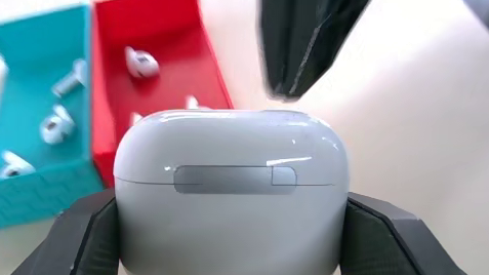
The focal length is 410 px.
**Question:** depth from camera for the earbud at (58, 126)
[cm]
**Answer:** 29.4 cm

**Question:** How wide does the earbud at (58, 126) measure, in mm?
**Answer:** 26 mm

